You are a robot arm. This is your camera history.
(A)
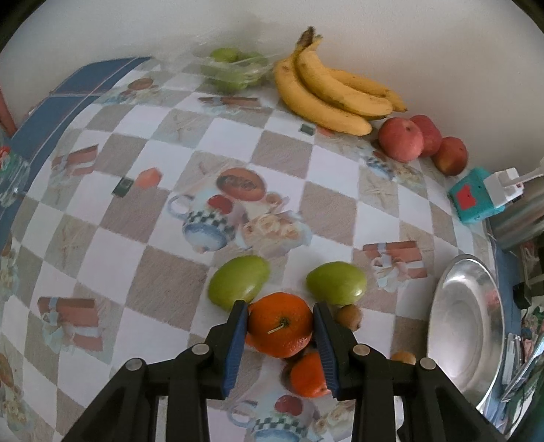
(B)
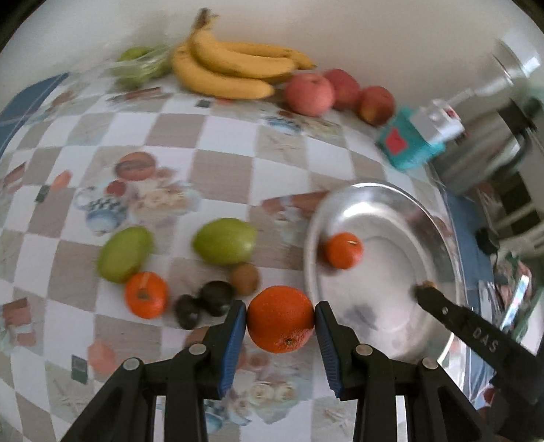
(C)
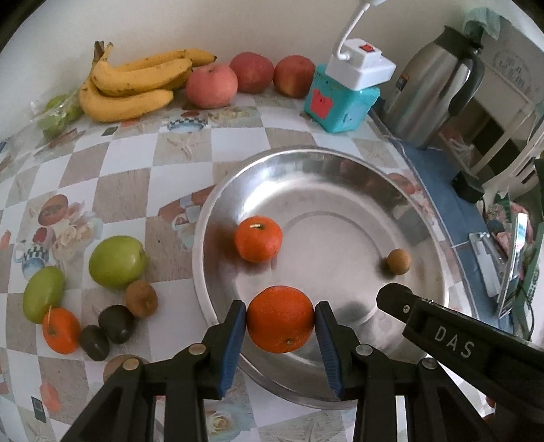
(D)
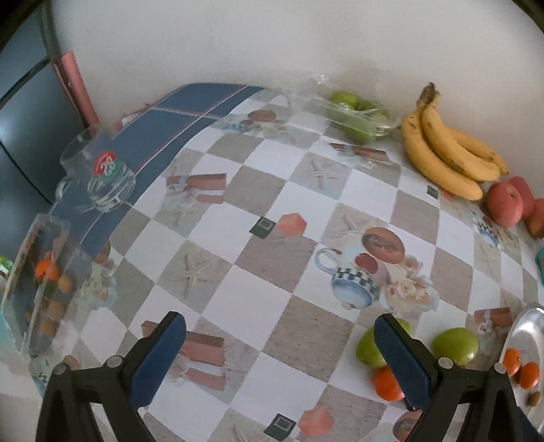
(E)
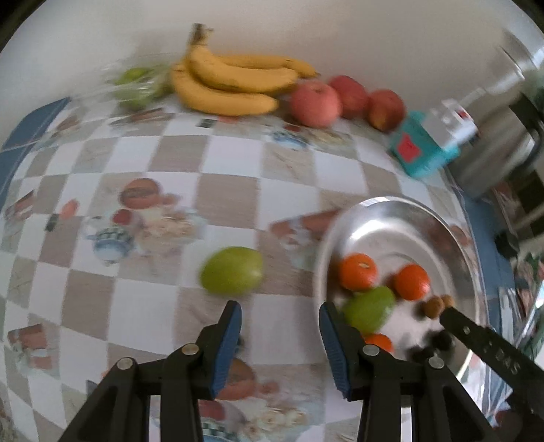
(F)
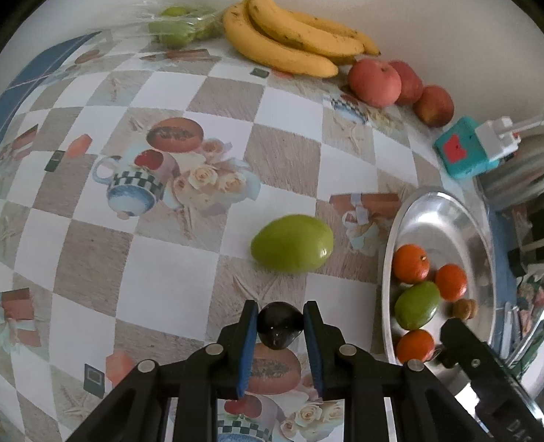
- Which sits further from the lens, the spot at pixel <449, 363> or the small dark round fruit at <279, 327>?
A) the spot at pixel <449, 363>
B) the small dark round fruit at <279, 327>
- A)
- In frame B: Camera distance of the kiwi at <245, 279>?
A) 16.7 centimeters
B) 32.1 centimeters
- A)
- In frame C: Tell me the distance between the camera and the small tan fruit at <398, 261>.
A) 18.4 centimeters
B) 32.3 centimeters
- A)
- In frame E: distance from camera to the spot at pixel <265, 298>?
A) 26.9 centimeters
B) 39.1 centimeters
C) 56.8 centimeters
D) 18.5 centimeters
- D)
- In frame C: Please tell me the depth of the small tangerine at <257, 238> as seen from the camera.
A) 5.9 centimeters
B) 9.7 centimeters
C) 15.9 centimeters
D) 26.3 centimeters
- C)
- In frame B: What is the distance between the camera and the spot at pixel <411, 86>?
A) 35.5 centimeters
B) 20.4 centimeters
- A)
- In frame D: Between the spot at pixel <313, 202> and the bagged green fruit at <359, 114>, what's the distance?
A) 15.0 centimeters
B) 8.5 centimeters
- A)
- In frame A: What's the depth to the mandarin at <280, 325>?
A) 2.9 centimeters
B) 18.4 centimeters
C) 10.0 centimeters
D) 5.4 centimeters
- C)
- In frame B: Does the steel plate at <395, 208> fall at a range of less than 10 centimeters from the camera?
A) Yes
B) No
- B)
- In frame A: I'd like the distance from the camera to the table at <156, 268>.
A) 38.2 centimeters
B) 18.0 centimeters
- B)
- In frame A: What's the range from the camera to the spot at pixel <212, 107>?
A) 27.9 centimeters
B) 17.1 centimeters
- A)
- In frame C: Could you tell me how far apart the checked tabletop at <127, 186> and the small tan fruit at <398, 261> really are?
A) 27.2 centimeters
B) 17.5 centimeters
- A)
